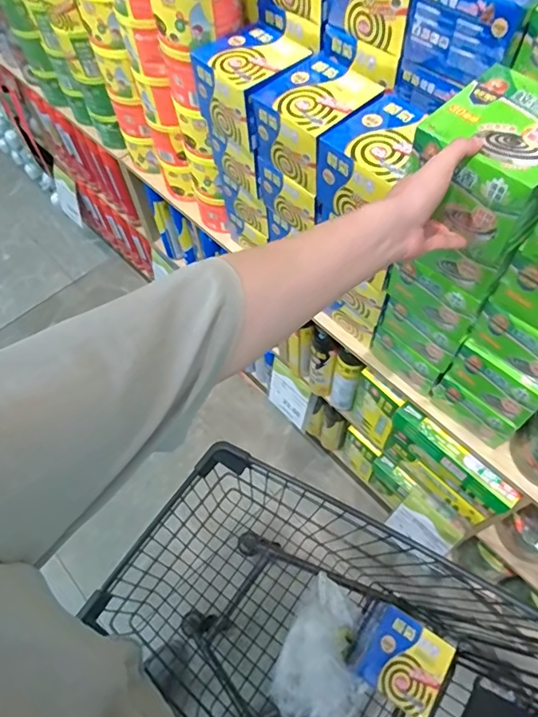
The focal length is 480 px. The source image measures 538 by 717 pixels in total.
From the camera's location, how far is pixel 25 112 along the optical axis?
176.2cm

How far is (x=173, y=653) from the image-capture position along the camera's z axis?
94.4 centimetres

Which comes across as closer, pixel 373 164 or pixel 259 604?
pixel 373 164

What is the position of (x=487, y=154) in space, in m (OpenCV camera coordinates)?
(0.209, -0.195, 0.459)

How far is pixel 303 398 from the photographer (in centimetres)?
134.5

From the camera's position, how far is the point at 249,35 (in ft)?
2.459

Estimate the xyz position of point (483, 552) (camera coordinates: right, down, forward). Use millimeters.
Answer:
(529, 478, 1184)

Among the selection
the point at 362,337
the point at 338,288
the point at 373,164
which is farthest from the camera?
the point at 362,337

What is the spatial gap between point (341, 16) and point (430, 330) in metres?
0.479

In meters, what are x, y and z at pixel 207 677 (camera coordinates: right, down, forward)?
(-0.119, 0.620, 0.932)

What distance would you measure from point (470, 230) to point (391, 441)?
0.672 meters

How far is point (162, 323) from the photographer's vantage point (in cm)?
31.4

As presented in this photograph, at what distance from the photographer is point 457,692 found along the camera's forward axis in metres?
0.882

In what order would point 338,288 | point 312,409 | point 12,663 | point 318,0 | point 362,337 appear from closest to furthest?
point 12,663, point 338,288, point 318,0, point 362,337, point 312,409

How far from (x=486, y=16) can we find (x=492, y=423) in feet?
1.833

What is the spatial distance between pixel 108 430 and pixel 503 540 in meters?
1.053

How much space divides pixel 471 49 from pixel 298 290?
428 millimetres

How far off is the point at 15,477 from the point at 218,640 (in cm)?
89.1

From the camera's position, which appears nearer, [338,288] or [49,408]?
[49,408]

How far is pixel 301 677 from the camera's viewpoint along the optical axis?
0.921 m

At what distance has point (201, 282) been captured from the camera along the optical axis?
339 millimetres

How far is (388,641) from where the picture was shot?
0.886 meters

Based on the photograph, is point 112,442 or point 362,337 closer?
point 112,442
